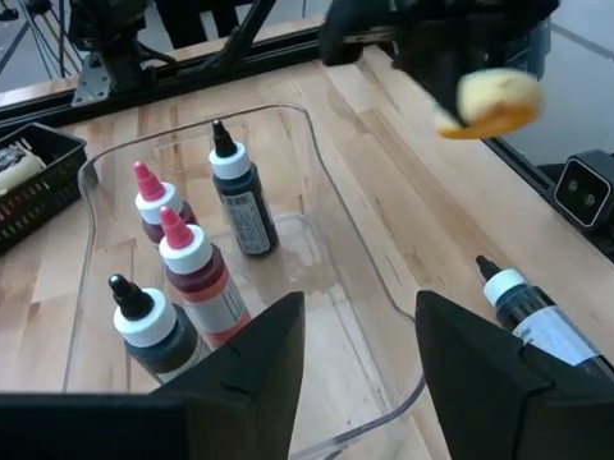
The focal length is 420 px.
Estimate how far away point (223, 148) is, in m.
0.292
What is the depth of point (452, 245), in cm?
33.9
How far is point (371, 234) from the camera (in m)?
0.360
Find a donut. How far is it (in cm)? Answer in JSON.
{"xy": [491, 104], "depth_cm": 28.6}
